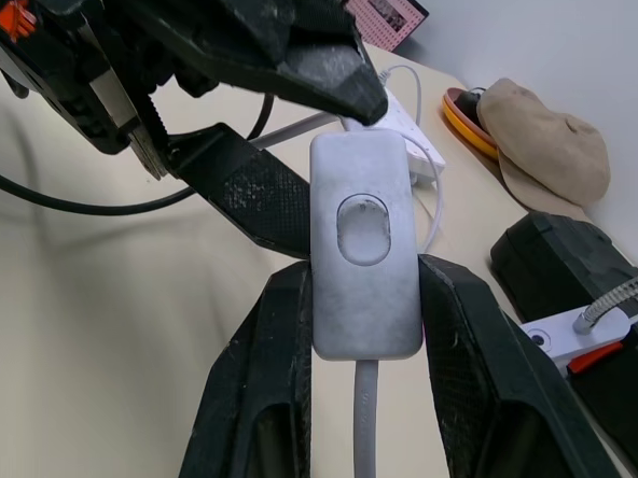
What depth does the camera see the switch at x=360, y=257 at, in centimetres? 9cm
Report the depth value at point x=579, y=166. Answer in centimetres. 52cm
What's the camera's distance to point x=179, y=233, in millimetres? 240mm
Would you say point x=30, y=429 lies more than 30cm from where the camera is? no
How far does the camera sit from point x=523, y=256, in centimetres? 35cm
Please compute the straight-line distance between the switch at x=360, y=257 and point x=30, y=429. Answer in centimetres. 14cm
